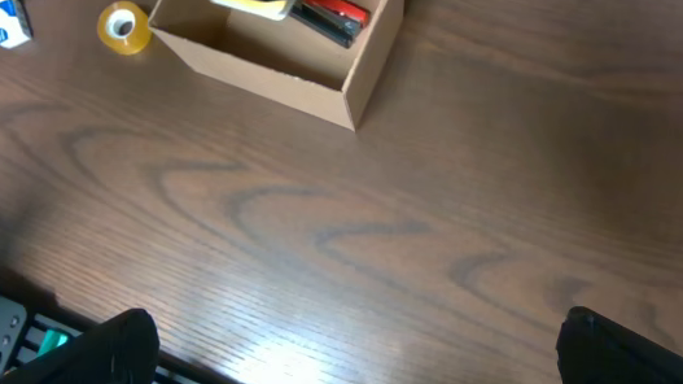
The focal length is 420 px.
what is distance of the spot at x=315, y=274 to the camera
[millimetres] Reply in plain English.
The z-distance from the camera to the spot at x=315, y=274 is 417 millimeters.
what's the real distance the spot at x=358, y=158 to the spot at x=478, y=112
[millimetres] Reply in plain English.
The direct distance between the spot at x=358, y=158 and the spot at x=478, y=112 works out to 131 millimeters.
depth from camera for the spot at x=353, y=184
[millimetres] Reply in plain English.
The camera is separated from the spot at x=353, y=184 by 426 millimeters.
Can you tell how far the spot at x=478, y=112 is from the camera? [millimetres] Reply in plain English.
The distance from the camera to the spot at x=478, y=112 is 422 millimeters.
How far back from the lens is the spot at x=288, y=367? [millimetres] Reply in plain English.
The distance between the lens and the spot at x=288, y=367 is 406 millimeters.
